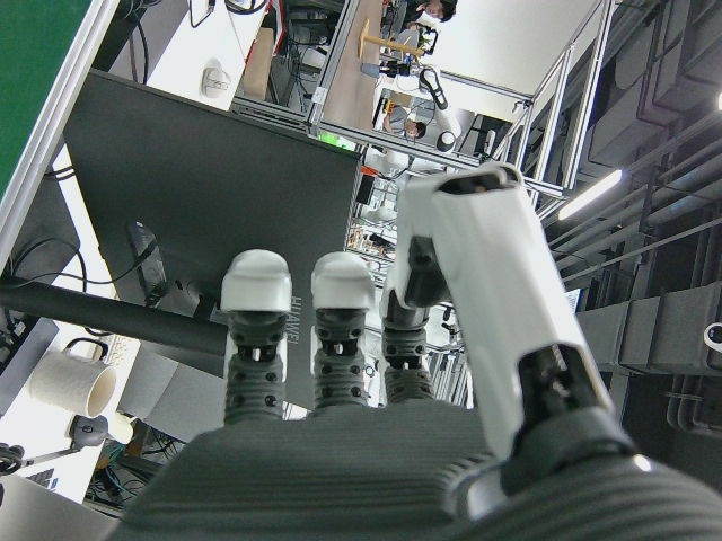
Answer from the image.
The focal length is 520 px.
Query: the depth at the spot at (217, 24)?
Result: 41.3 inches
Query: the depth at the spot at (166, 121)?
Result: 19.5 inches
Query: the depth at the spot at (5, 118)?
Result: 9.3 inches
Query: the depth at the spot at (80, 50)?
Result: 10.5 inches
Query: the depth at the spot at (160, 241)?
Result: 24.5 inches
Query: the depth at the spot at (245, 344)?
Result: 7.4 inches
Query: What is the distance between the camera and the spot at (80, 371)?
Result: 30.7 inches
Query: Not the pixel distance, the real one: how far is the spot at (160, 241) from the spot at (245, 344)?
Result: 19.0 inches
